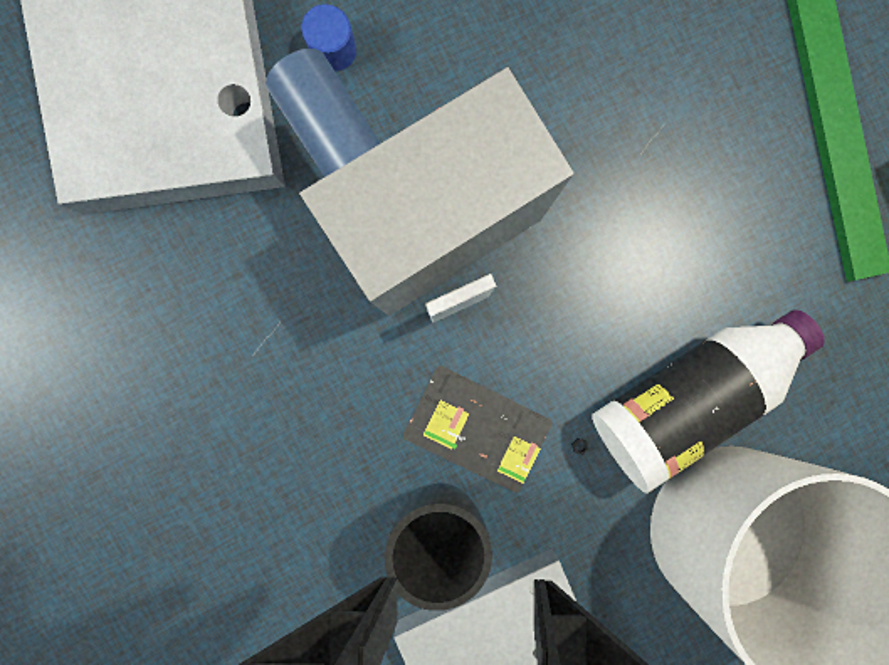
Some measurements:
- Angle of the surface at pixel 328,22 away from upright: 90 degrees
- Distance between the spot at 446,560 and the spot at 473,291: 16.7 cm
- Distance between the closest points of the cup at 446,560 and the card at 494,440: 1.3 cm
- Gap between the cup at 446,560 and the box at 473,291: 9.9 cm
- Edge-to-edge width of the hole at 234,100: 1.9 cm
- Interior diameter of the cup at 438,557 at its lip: 4.8 cm
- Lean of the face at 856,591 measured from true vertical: 1 degree
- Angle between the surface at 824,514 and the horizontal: 89 degrees
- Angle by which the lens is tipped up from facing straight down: 3 degrees
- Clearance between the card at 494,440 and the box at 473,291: 2.8 cm
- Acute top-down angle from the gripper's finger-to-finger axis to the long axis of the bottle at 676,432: 33 degrees
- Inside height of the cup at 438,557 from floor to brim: 7.5 cm
